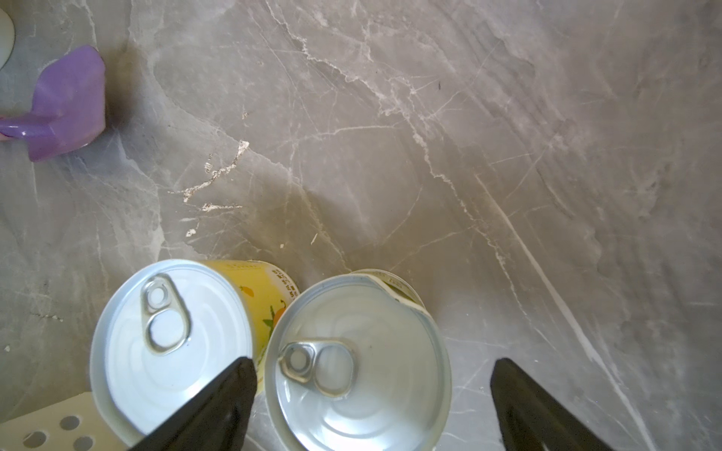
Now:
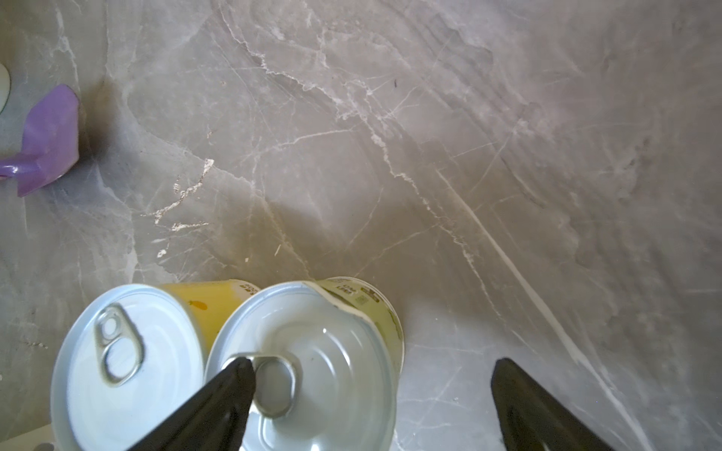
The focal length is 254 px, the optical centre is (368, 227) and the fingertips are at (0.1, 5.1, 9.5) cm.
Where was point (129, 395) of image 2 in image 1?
[174, 365]
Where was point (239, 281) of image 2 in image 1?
[270, 266]
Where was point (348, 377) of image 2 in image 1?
[405, 365]
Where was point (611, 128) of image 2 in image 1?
[638, 151]
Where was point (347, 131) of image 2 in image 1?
[389, 128]
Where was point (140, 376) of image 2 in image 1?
[186, 349]
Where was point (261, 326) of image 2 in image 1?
[322, 312]
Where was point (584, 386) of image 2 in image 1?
[595, 380]
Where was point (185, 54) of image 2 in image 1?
[219, 28]
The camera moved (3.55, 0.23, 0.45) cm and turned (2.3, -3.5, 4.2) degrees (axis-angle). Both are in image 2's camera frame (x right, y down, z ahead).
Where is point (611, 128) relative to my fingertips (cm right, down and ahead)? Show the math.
In image 1: (638, 151)
Lens distortion: small
With the camera's turn undone = (638, 151) rotated by (-2.3, 3.5, -4.2) degrees = (663, 136)
Parallax in x = 663 - 611 = 52 px
Pixels from centre = 663 - 368 = 295 px
Depth = (focal length * move right - pixels from centre * move ahead) / parallax = (254 * 3.55 - 295 * 0.45) / 52 = (901.7 - 132.75) / 52 = 768.95 / 52 = 14.8 cm
Right of the camera: about 14.2 cm
Down from the camera: about -5.4 cm
From the fingertips = (right, down, depth) - fingertips = (14.2, -5.4, 14.8) - (0.1, 5.1, 9.5) = (14.1, -10.5, 5.3) cm
Between the fingers? no
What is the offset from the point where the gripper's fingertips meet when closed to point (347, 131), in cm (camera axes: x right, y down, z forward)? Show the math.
In image 1: (389, 128)
Lens distortion: small
With the camera's turn undone = (389, 128) rotated by (-2.3, 3.5, -4.2) degrees = (397, 137)
Parallax in x = 397 - 347 = 50 px
Pixels from centre = 397 - 368 = 29 px
Depth = (focal length * move right - pixels from centre * move ahead) / parallax = (254 * 3.55 - 29 * 0.45) / 50 = (901.7 - 13.05) / 50 = 888.65 / 50 = 17.8 cm
Right of the camera: about -1.5 cm
Down from the camera: about -6.2 cm
From the fingertips = (right, down, depth) - fingertips = (-1.5, -6.2, 17.8) - (0.1, 5.1, 9.5) = (-1.6, -11.3, 8.3) cm
Between the fingers? no
